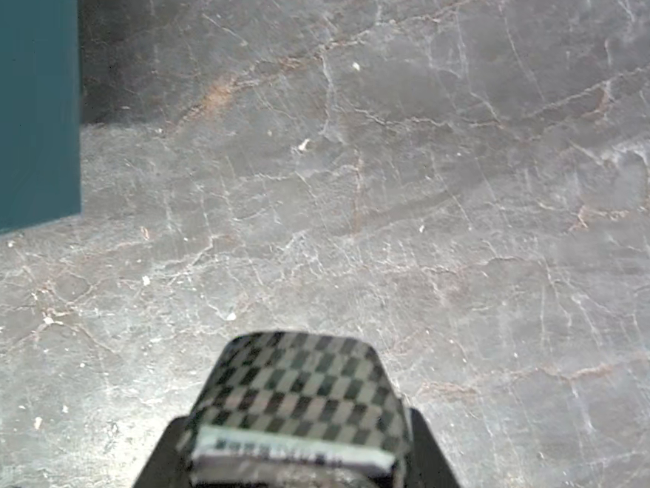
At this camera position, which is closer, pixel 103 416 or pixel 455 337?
pixel 455 337

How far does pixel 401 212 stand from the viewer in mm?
260

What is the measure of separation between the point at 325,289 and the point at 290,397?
18.5cm

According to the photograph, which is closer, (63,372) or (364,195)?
(364,195)

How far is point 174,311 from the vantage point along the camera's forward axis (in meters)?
0.28

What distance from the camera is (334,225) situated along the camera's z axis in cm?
26.4

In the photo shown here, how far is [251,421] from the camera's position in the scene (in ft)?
0.25

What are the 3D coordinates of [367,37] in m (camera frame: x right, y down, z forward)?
(0.022, -0.103, 0.255)

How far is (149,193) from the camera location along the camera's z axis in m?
0.27

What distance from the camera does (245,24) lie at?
261mm

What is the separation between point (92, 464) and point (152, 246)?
0.390 ft

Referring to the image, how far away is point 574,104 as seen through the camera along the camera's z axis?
0.814 ft

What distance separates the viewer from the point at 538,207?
25.3 cm

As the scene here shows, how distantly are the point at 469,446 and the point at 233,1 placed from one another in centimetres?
24.8

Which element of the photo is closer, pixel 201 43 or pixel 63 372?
pixel 201 43

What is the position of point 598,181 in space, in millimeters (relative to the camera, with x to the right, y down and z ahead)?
(131, -30, 250)

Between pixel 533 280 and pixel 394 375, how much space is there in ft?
0.27

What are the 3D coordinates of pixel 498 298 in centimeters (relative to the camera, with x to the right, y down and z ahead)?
(8.4, 2.3, 25.8)

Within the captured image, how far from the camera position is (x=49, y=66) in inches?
6.94

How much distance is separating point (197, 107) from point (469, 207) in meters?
0.15

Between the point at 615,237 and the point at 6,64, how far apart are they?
0.882 feet
